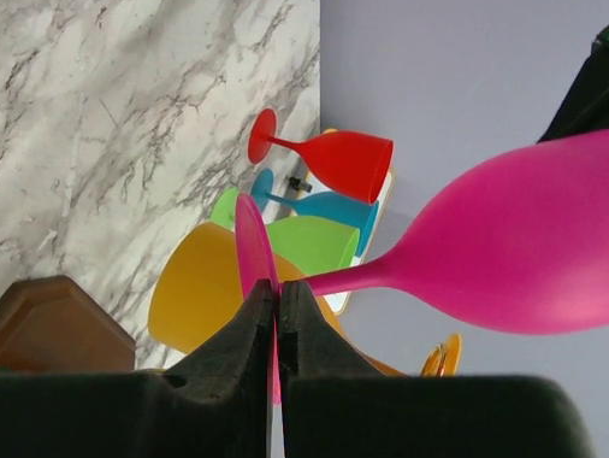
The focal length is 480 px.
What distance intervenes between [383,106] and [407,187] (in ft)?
0.660

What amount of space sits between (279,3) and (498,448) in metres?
0.581

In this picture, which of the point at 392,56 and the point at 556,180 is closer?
the point at 556,180

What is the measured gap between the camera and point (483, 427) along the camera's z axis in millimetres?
32

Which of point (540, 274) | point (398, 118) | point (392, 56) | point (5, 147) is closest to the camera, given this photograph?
point (540, 274)

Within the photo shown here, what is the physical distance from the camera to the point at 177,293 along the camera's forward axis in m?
0.268

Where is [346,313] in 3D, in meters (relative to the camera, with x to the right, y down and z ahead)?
(0.080, 0.164, 0.918)

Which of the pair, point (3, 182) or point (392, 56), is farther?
point (392, 56)

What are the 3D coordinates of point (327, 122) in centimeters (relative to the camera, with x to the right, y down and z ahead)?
(4.4, -20.0, 89.0)

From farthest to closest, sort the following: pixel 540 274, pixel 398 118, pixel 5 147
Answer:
pixel 398 118 > pixel 5 147 > pixel 540 274

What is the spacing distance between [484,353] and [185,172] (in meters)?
0.646

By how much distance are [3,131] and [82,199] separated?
87 mm

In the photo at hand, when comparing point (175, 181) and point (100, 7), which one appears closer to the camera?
point (100, 7)

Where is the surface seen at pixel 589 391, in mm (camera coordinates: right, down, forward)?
(488, 278, 806)

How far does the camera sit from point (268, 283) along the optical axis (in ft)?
0.445

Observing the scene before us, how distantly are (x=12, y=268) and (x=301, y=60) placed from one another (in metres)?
0.474

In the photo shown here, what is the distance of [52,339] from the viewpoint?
35.4cm

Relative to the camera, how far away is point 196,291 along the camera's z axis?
0.268m

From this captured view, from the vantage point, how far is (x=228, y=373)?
0.254ft

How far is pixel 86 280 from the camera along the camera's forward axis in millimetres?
389

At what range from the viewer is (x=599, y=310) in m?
0.166

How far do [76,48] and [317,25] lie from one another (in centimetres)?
44.3

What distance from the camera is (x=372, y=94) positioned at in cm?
79.7
